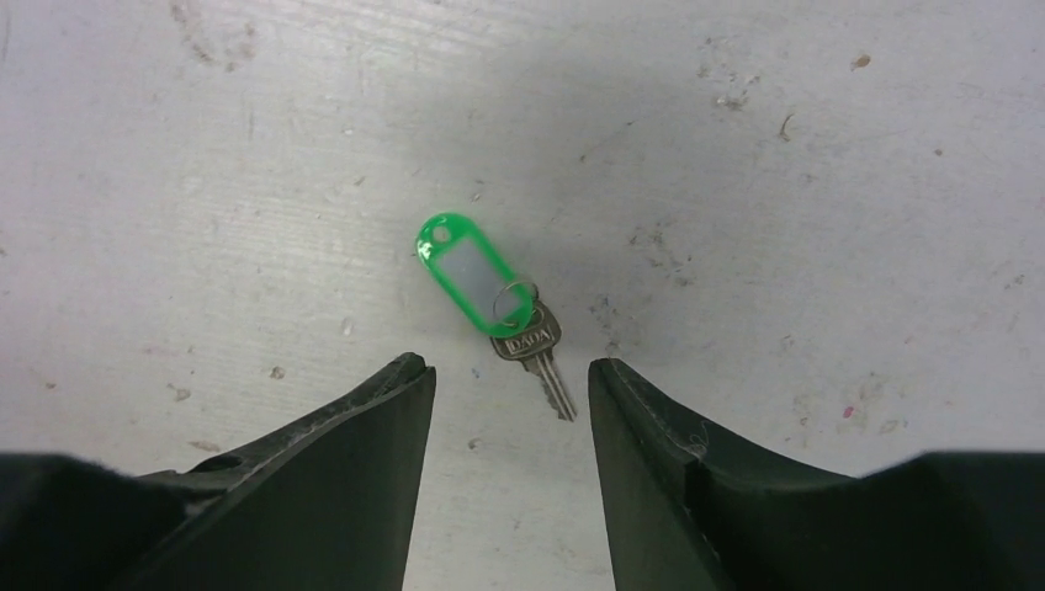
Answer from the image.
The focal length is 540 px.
How wide must the gripper open to fit around the green key? Answer in centimetres.
2.3 cm
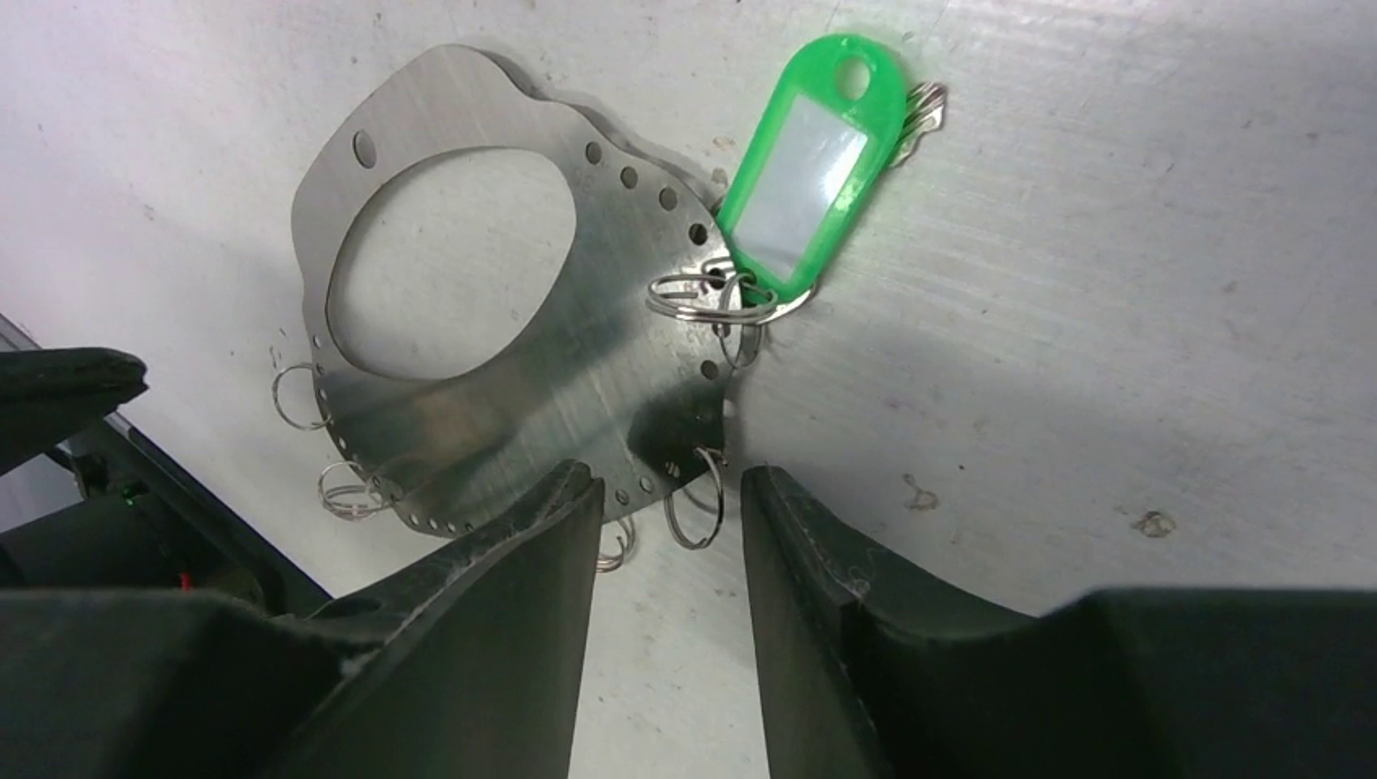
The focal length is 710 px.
How wide must the gripper open to fit around the tiny green-tagged key?
[A] 7.6 cm
[B] 2.2 cm
[C] 4.1 cm
[D] 14.0 cm
B
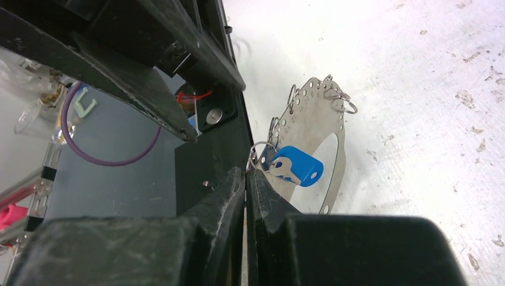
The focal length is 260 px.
How wide must the gripper open to fit around the blue key tag?
[A] 2.0 cm
[B] 1.0 cm
A
